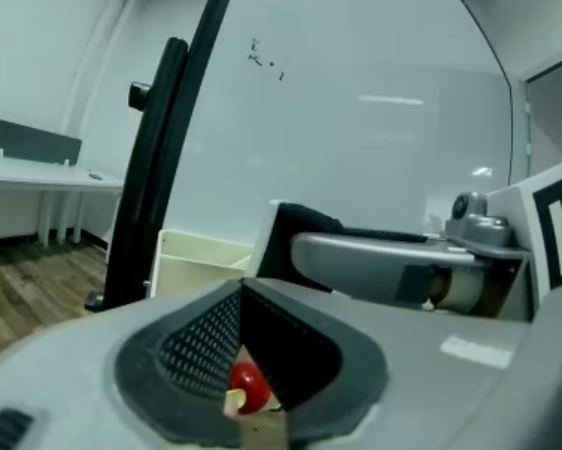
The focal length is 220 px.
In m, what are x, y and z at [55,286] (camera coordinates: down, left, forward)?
(0.521, 1.468, 1.085)

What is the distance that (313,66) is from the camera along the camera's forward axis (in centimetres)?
20.8

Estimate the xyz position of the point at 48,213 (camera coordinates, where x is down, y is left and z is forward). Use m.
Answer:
(0.018, 1.880, 1.267)

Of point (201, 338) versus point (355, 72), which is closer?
point (201, 338)

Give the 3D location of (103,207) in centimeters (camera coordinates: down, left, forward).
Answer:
(-9.1, 164.4, 171.0)

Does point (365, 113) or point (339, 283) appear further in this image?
point (365, 113)

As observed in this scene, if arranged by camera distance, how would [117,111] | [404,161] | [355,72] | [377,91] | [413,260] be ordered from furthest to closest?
[117,111] → [404,161] → [377,91] → [355,72] → [413,260]

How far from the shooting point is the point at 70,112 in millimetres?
1222

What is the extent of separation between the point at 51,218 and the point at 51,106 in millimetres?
990

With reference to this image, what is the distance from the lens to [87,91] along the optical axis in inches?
51.17

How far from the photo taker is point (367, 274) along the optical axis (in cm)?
11.7

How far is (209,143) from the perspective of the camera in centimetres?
18.3

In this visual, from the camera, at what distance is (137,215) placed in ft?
0.536

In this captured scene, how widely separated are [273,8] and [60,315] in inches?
66.07

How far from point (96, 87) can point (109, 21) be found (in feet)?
2.201

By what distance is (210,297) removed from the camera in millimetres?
95

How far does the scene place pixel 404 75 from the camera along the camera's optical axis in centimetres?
28.2

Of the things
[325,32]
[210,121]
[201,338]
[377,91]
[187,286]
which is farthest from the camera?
[377,91]

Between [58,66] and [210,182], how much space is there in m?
2.160

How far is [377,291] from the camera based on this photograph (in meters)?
0.116

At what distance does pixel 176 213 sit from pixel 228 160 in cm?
6.9

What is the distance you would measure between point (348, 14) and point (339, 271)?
1.006ft

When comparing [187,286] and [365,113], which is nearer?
[187,286]
